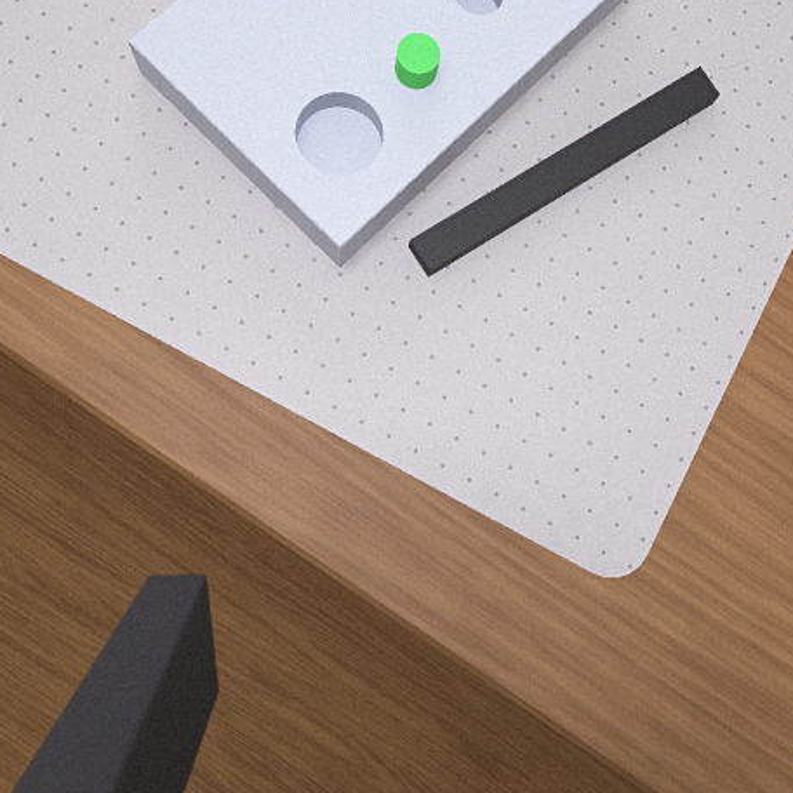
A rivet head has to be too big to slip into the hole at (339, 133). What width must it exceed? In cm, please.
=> Around 2.6 cm.
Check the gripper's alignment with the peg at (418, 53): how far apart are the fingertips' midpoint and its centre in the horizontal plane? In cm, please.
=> Around 15.2 cm.
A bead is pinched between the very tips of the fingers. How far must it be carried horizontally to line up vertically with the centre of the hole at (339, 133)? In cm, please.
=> Around 13.3 cm.
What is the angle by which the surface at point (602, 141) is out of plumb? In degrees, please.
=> Around 90°.
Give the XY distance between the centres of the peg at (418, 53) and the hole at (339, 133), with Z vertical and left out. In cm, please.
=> Around 3.1 cm.
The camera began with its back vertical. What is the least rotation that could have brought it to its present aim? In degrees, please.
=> Around 81°.
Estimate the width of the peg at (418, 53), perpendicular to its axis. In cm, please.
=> Around 1.3 cm.
